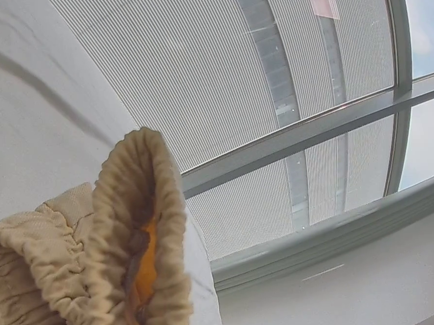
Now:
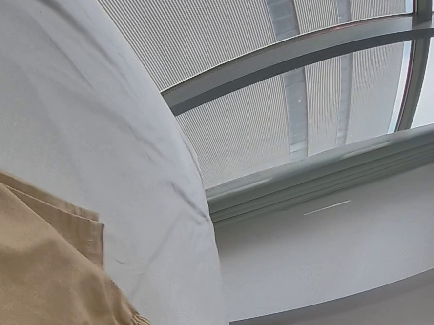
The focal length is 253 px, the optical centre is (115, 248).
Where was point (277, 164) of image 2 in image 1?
[275, 237]
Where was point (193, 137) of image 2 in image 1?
[199, 217]
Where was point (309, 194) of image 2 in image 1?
[306, 262]
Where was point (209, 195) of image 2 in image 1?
[213, 267]
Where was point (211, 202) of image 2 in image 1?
[214, 273]
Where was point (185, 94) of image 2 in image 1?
[195, 180]
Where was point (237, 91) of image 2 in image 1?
[239, 177]
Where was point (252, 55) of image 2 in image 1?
[252, 145]
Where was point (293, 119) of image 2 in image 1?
[288, 197]
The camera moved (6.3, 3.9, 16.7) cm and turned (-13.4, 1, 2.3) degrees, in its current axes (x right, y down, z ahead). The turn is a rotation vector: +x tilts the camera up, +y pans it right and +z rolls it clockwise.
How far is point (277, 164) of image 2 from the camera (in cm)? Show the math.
In image 1: (275, 237)
Lens distortion: too large to triangulate
Depth ≈ 144.9 cm
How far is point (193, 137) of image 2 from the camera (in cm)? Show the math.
In image 1: (199, 217)
Lens distortion: too large to triangulate
Depth ≈ 133.9 cm
